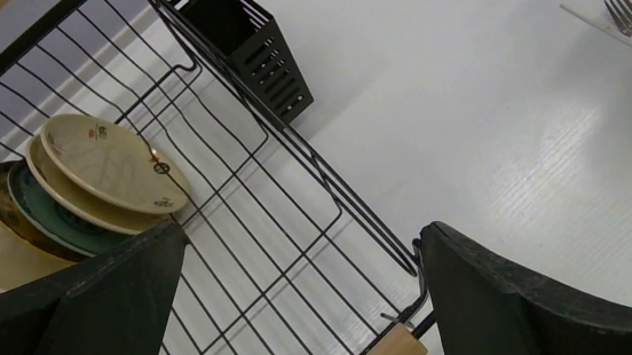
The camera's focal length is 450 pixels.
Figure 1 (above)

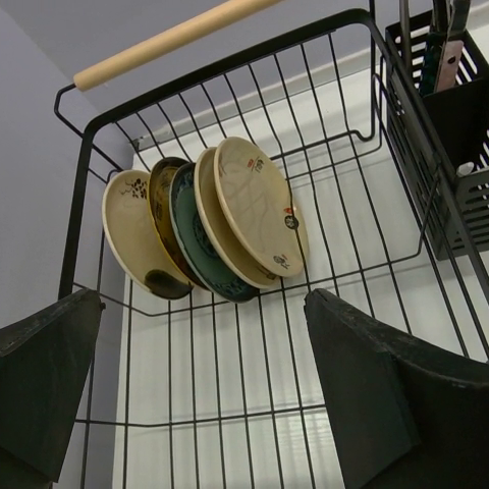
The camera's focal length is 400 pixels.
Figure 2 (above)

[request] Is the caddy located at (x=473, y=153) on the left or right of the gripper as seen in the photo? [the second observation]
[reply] right
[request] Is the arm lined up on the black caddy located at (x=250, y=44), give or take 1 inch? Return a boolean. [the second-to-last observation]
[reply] false
